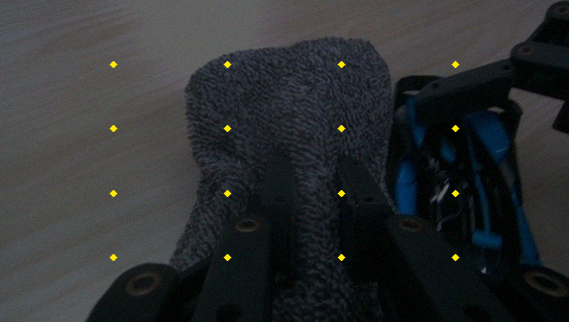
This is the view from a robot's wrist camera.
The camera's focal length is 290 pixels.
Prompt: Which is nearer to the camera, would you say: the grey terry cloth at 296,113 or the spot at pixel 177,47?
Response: The grey terry cloth at 296,113

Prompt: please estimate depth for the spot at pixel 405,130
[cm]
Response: Roughly 14.4 centimetres

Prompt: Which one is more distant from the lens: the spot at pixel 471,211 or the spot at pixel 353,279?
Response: The spot at pixel 471,211

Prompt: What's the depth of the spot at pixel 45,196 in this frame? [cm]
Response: Roughly 13.2 centimetres

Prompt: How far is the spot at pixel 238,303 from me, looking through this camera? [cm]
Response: Roughly 4.8 centimetres

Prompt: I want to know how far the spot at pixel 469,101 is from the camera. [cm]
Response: Roughly 13.2 centimetres

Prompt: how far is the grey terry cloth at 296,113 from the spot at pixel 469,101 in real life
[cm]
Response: Roughly 9.3 centimetres

